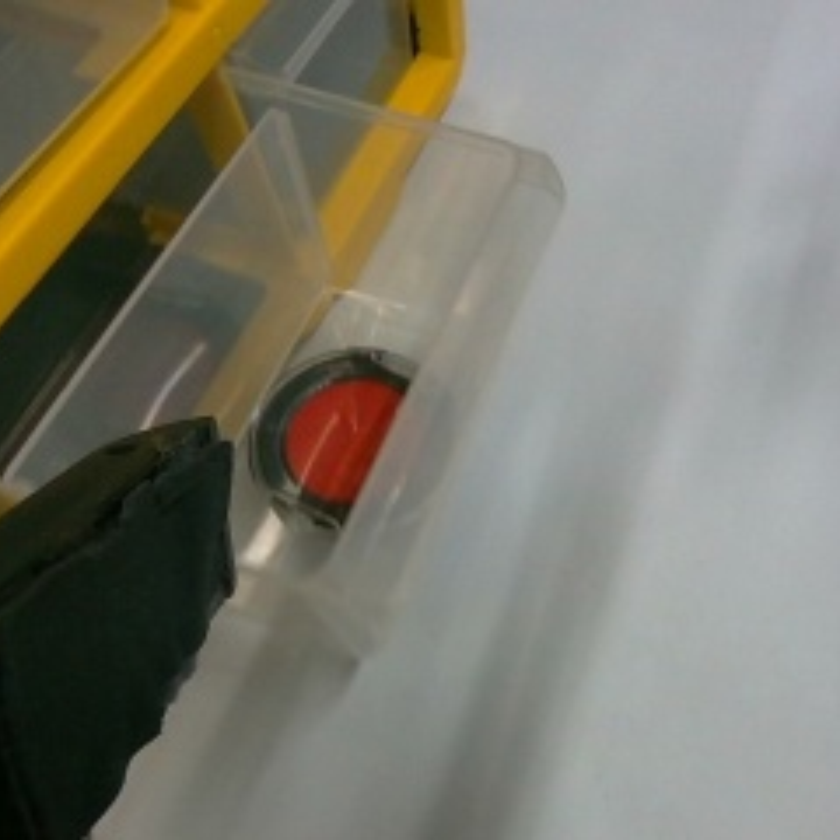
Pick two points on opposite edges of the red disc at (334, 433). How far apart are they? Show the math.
Actual size ≈ 3.9 cm
Endpoints: (307, 492), (360, 378)
Size in the image = √((360 - 307)² + (492 - 378)²) = 126 px
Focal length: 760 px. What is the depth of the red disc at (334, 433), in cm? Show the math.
Depth = focal length · actual size / size in the image = 760 · 3.9 / 126 = 23.5 cm
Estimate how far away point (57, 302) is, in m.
0.17
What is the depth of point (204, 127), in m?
0.20
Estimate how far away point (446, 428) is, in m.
0.16
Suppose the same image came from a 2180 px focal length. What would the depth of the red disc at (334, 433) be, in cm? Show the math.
Depth = focal length · actual size / size in the image = 2180 · 3.9 / 126 = 67.5 cm
